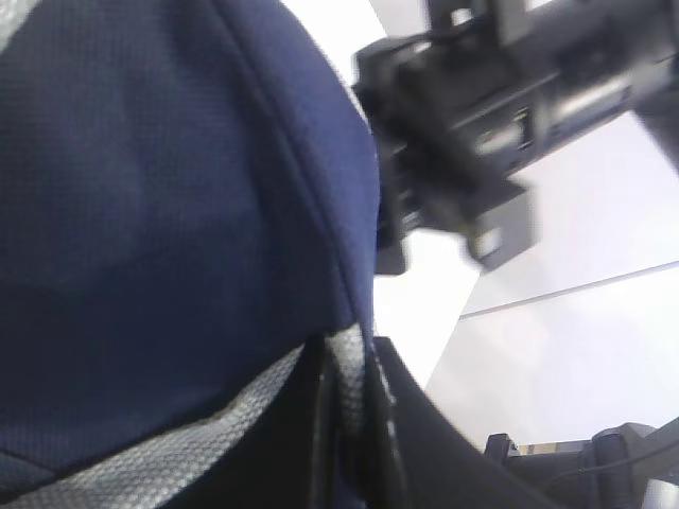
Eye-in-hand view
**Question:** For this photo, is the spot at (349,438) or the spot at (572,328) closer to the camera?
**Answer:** The spot at (349,438)

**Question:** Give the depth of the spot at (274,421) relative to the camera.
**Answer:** 8.1 centimetres

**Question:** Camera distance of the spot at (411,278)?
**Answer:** 55.4 centimetres

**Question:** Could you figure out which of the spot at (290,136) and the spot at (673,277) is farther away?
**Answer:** The spot at (673,277)

